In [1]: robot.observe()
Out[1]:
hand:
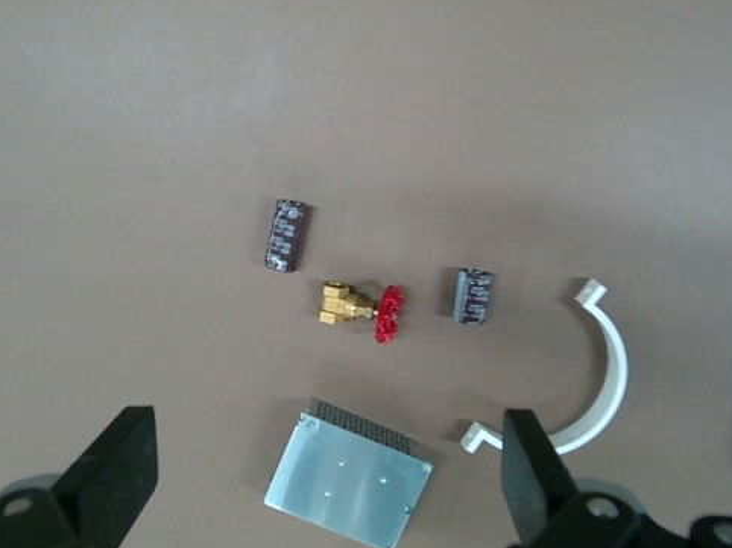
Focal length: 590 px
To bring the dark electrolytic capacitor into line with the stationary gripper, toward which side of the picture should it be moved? Left
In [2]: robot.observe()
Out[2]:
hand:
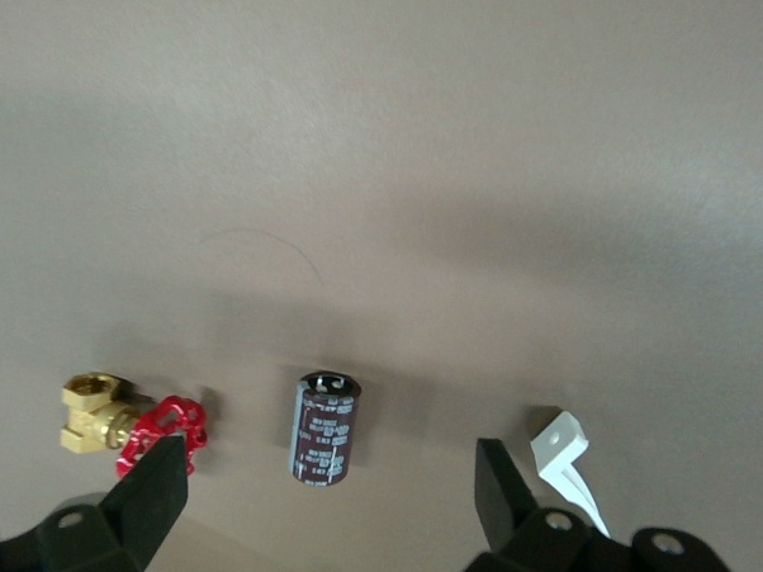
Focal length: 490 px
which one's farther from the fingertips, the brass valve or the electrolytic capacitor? The brass valve
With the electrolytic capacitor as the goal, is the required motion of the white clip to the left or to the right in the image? Left
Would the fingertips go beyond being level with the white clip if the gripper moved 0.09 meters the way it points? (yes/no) Yes
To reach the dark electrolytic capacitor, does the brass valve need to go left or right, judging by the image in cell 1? Right
